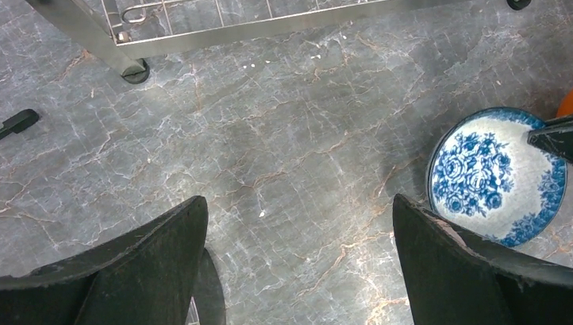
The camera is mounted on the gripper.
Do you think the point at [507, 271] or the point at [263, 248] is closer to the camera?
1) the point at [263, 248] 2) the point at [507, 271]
2)
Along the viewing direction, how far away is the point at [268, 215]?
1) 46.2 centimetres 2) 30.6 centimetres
2)
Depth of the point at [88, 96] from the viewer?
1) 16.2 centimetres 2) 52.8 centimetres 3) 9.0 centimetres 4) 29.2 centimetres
4)
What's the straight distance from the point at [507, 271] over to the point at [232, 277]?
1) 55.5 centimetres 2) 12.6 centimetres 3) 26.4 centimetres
3)
